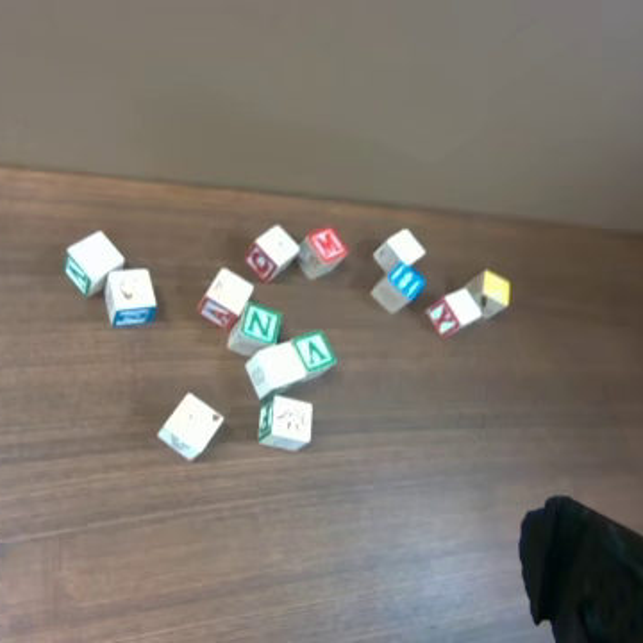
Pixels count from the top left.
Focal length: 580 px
Fingertips to the pale wooden cube seen at (190,429), what's the distance (centimeters)? -> Estimated at 29.8 centimetres.
How much more forward travel do the fingers need to be level with the blue-lettered cube seen at (129,295) (centimeters)? -> The blue-lettered cube seen at (129,295): 30.9 centimetres.
Which side of the fingers is the blue-lettered cube seen at (129,295) on, and how far over (centimeters)? -> Roughly 9.3 centimetres left.
